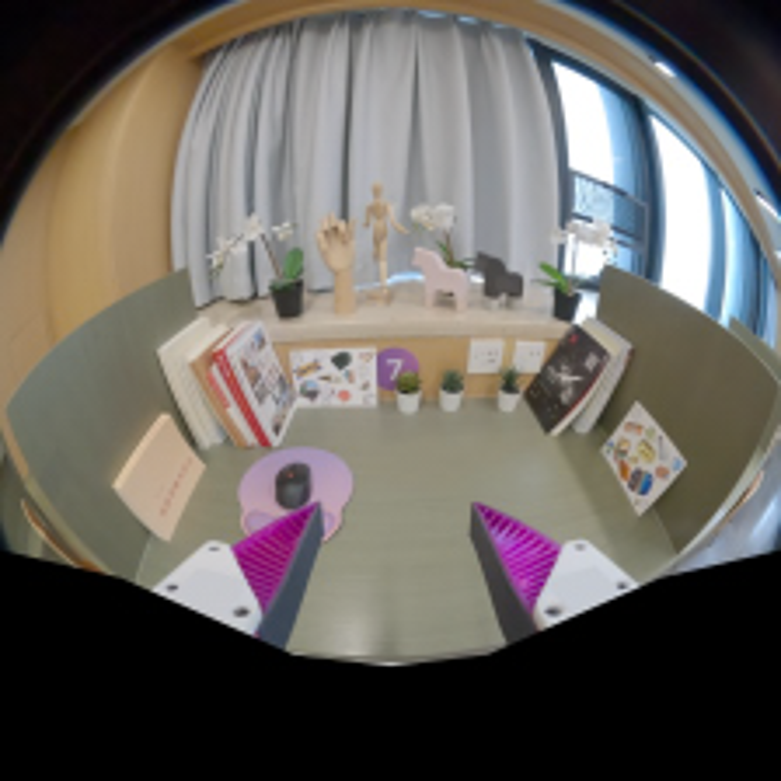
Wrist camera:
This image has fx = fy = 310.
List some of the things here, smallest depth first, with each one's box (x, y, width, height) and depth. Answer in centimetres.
beige notebook: [112, 415, 94, 125]; 44.5 cm
black computer mouse: [275, 464, 35, 45]; 51.1 cm
book: [572, 317, 63, 115]; 52.7 cm
purple mouse pad: [237, 446, 115, 94]; 54.2 cm
book: [223, 321, 73, 125]; 59.6 cm
book: [523, 324, 87, 112]; 62.4 cm
wooden hand model: [317, 216, 39, 98]; 63.6 cm
small potted plant: [533, 261, 49, 60]; 68.1 cm
white orchid plant: [206, 213, 97, 76]; 68.9 cm
wooden mannequin figure: [363, 181, 45, 122]; 69.5 cm
white orchid plant: [411, 202, 56, 66]; 69.6 cm
pink horse figurine: [411, 248, 60, 62]; 70.7 cm
small potted plant: [499, 366, 21, 45]; 70.7 cm
black horse figurine: [474, 255, 49, 45]; 71.4 cm
small potted plant: [394, 373, 28, 42]; 71.9 cm
white wall socket: [467, 338, 39, 35]; 72.1 cm
white wall socket: [513, 342, 31, 31]; 72.3 cm
small potted plant: [439, 370, 25, 41]; 73.2 cm
sticker sheet: [289, 349, 88, 59]; 74.1 cm

